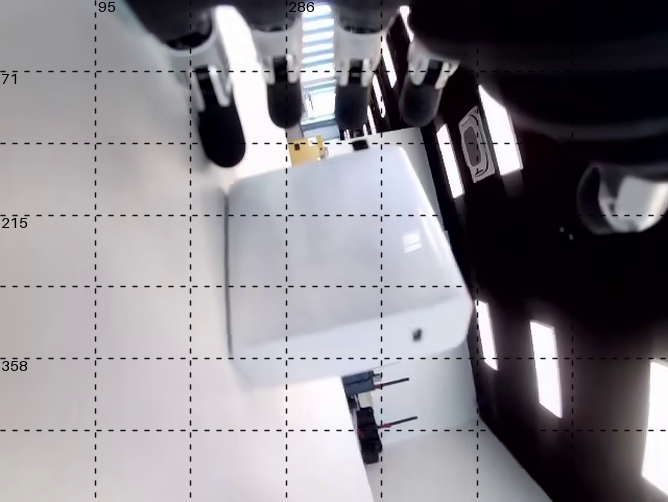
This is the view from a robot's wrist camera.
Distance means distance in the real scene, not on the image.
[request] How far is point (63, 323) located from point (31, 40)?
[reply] 1.5 inches.
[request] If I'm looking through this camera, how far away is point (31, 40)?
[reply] 1.5 inches.
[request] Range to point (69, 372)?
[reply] 1.7 inches.
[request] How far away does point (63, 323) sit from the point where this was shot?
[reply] 1.7 inches.
